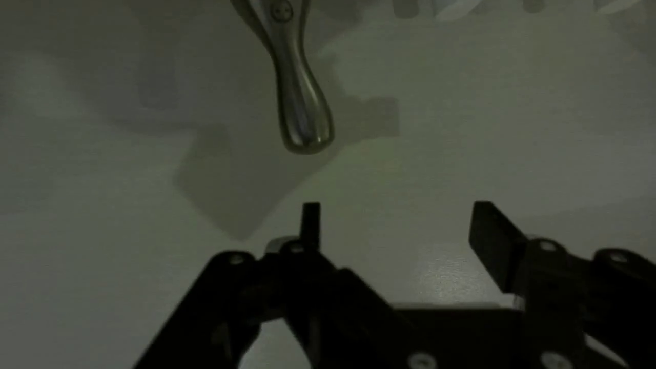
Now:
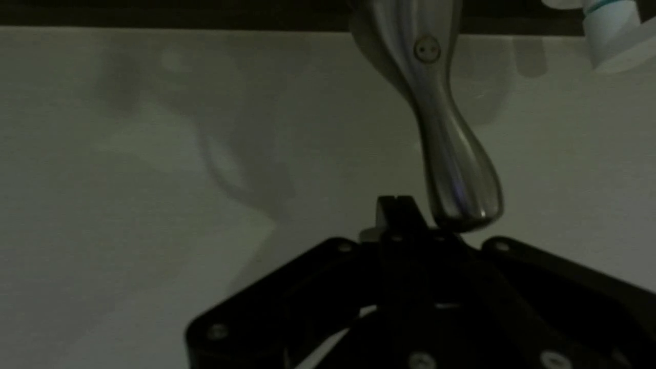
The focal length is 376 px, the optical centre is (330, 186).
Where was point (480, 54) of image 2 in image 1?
out of view
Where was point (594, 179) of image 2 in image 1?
[453, 106]
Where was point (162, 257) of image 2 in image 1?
[85, 193]
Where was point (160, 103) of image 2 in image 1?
[59, 50]
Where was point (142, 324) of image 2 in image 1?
[76, 250]
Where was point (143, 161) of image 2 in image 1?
[51, 107]
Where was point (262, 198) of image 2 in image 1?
[171, 135]
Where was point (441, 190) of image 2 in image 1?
[290, 125]
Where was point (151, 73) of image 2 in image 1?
[44, 19]
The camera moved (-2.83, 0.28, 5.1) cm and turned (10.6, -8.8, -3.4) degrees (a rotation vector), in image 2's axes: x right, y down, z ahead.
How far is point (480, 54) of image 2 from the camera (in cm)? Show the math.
In image 1: out of view, so can't triangulate
Depth ≈ 28.1 cm
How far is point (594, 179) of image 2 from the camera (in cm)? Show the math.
In image 1: (453, 106)
Lens distortion: small
Corrected for the turn = (453, 106) rotated by (-10.6, 8.8, 3.4) degrees = (520, 183)
Parallax in x = 520 - 594 = -74 px
Pixels from centre = 520 - 330 = 190 px
Depth = (focal length * move right - pixels from centre * move ahead) / parallax = (376 * (-2.83) - 190 * 5.1) / (-74) = (-1064.08 - 969) / (-74) = -2033.08 / (-74) = 27.5 cm
